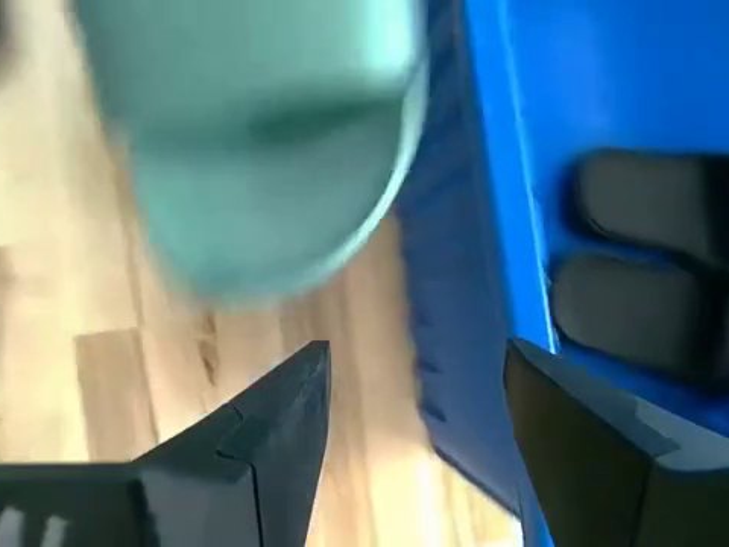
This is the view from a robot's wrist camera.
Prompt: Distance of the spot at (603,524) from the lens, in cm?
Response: ~6.9 cm

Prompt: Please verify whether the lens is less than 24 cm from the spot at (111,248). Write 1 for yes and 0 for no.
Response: 0

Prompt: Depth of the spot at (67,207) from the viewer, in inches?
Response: ~12.7 in

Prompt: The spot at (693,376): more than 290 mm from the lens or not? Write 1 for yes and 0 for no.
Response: 1

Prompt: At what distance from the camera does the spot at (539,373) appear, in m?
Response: ~0.087 m

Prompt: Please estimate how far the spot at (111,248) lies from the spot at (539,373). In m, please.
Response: ~0.316 m

